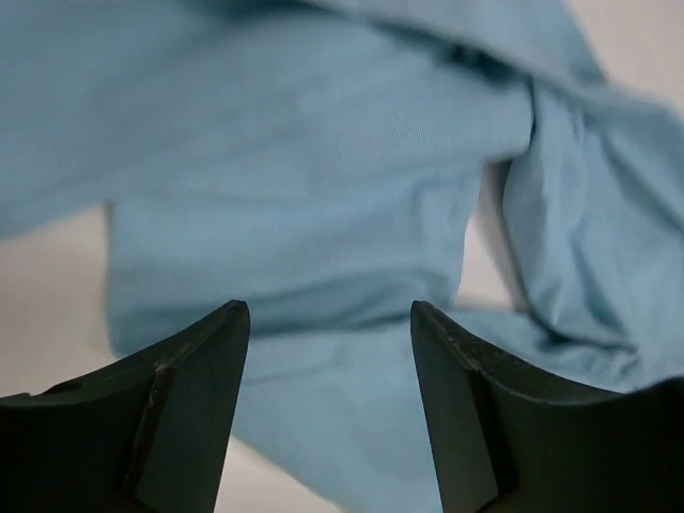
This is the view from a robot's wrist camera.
I need to know which of pixel (x=170, y=200) and pixel (x=632, y=243) is farther from the camera. Format: JSON Answer: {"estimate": "pixel (x=632, y=243)"}
I need to know which of pixel (x=326, y=39) and pixel (x=526, y=265) is farther from the camera. Format: JSON Answer: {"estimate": "pixel (x=526, y=265)"}
I need to know which of pixel (x=79, y=231) and pixel (x=238, y=362) is farther from the camera. Format: JSON Answer: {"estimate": "pixel (x=79, y=231)"}
